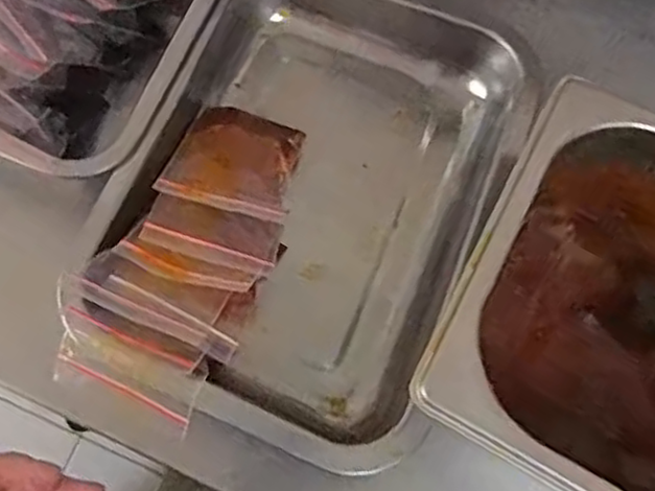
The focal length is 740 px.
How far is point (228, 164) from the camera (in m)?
0.41
